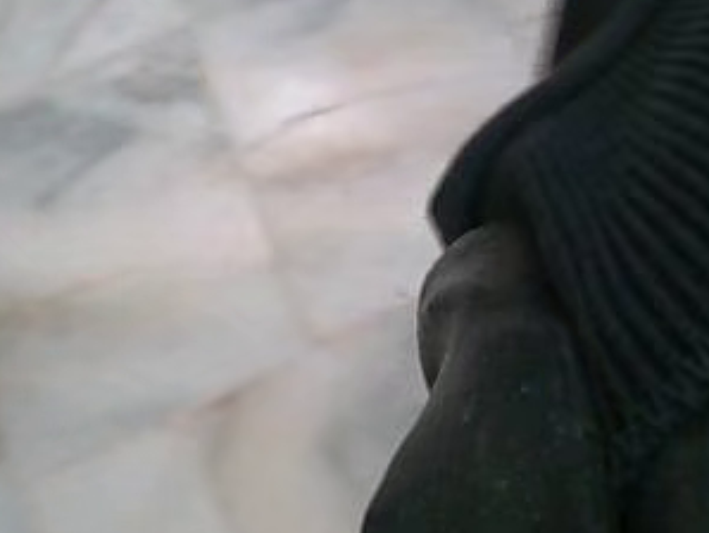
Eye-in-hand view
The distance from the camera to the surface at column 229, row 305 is 31.5 inches.
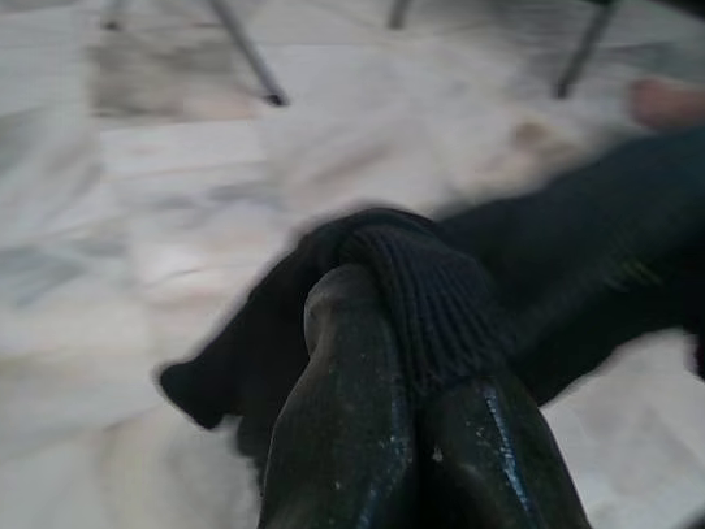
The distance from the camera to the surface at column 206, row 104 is 38.4 inches.
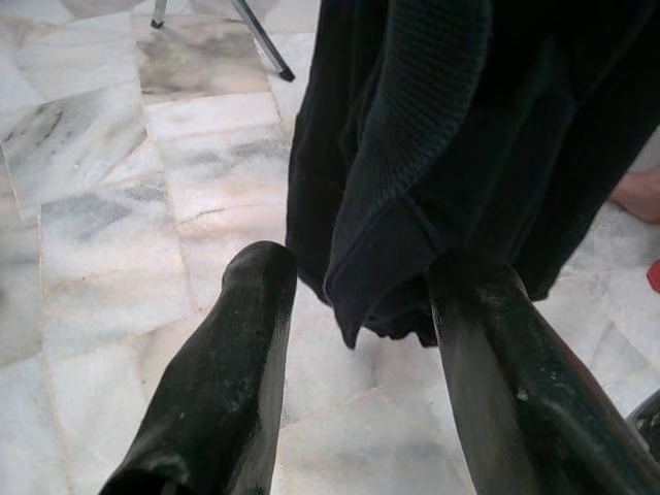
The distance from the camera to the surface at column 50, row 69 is 38.9 inches.
